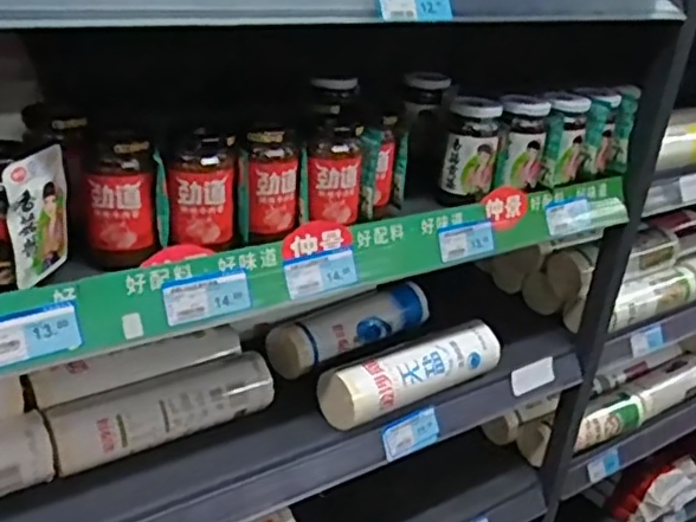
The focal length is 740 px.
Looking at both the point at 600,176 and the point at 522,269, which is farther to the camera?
the point at 522,269

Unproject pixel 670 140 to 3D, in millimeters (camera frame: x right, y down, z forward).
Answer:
(426, -160, 980)

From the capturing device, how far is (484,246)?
31.43 inches

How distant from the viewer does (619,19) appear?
0.781 m

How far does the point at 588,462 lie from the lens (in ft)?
4.023

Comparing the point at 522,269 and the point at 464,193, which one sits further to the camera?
the point at 522,269

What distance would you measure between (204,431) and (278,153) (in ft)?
1.103

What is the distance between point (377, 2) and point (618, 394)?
3.047 feet

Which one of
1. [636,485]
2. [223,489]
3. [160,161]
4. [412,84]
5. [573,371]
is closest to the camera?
[160,161]

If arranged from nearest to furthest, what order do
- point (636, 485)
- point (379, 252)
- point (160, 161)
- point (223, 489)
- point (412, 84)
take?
point (160, 161)
point (379, 252)
point (223, 489)
point (412, 84)
point (636, 485)

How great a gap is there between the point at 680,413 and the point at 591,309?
477 mm

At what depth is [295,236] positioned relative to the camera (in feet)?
2.190

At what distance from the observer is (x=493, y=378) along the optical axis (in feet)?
3.196

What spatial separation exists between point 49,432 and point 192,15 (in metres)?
0.436

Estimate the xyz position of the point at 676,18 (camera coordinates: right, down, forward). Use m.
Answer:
(0.360, -0.266, 0.814)

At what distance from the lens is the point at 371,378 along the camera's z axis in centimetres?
83.6

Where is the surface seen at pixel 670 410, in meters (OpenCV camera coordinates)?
(0.598, 0.276, 1.375)

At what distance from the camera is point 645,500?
59.32 inches

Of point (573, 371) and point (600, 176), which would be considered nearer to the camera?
point (600, 176)

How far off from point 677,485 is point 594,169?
36.56 inches

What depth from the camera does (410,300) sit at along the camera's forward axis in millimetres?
1036

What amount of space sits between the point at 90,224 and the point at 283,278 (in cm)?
17.2

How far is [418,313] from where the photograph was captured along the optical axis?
3.417ft
